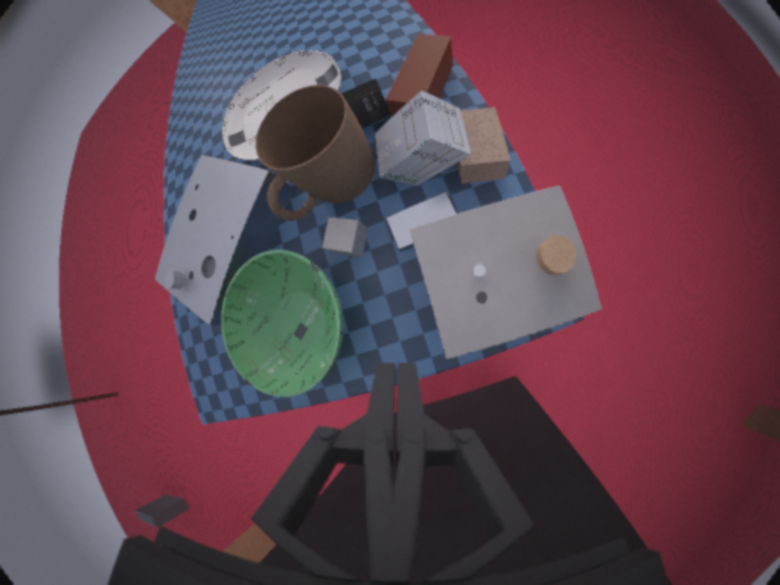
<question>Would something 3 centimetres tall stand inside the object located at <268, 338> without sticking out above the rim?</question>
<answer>yes</answer>
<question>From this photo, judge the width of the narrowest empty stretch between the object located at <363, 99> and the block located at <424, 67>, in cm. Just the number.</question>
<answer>1</answer>
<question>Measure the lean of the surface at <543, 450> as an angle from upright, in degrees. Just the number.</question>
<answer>0</answer>
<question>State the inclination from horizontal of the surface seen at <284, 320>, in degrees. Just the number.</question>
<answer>0</answer>
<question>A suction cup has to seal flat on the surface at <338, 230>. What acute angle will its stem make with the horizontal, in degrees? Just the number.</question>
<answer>90</answer>
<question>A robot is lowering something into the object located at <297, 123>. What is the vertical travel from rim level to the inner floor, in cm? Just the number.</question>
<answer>10</answer>
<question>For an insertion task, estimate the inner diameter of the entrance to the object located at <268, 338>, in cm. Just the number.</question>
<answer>14</answer>
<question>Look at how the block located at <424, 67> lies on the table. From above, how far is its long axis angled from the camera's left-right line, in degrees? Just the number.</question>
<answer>70</answer>
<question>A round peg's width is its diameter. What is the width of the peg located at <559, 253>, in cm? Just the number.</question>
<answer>3</answer>
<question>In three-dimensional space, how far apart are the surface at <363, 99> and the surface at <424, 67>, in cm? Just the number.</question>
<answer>7</answer>
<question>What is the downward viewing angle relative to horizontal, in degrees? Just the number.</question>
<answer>76</answer>
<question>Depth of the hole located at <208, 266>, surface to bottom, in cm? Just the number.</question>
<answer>1</answer>
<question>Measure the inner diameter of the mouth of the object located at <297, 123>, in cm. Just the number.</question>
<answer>9</answer>
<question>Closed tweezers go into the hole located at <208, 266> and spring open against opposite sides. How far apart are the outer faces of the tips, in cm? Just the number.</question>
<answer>3</answer>
